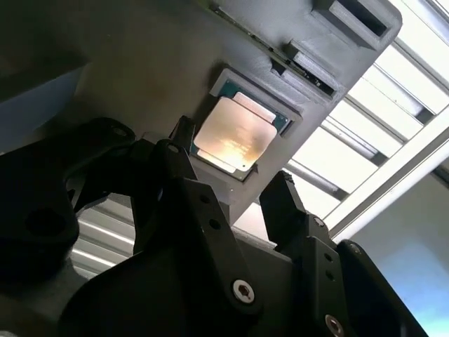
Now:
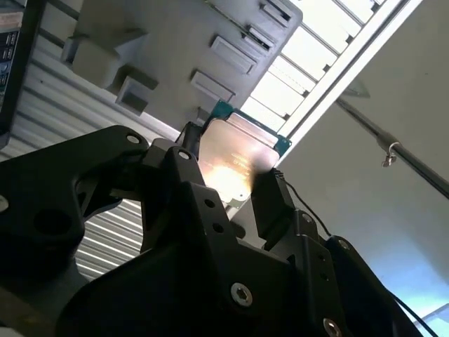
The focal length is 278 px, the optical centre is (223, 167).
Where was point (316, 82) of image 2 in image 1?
[404, 142]
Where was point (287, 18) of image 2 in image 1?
[377, 29]
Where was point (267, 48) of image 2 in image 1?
[328, 93]
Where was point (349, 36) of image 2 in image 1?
out of view
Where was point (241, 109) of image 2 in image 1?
hidden
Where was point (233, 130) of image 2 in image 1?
moved
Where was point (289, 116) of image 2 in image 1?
[348, 193]
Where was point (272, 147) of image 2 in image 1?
moved
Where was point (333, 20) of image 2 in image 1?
out of view
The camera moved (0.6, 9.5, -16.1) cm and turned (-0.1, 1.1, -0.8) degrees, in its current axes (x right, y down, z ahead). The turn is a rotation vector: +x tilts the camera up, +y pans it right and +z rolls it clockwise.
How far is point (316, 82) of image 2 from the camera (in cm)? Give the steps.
Same point in image 1: (404, 142)
Lens distortion: small
Without the rotation = (404, 142) rotated by (0.1, -1.1, 0.8) degrees = (397, 144)
Parallax in x = 397 - 316 = 81 px
Pixels from centre = 397 - 223 = 174 px
Depth = (focal length * move right - pixels from centre * move ahead) / parallax = (278 * 0.6 - 174 * (-16.1)) / 81 = (166.8 - (-2801.4)) / 81 = 2968.2 / 81 = 36.6 cm
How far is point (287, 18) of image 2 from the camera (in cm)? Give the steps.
Same point in image 1: (377, 29)
Lens distortion: small
Without the rotation = (377, 29) rotated by (0.1, -1.1, 0.8) degrees = (372, 32)
Parallax in x = 372 - 287 = 85 px
Pixels from centre = 372 - 223 = 149 px
Depth = (focal length * move right - pixels from centre * move ahead) / parallax = (278 * 0.6 - 149 * (-16.1)) / 85 = (166.8 - (-2398.9)) / 85 = 2565.7 / 85 = 30.2 cm
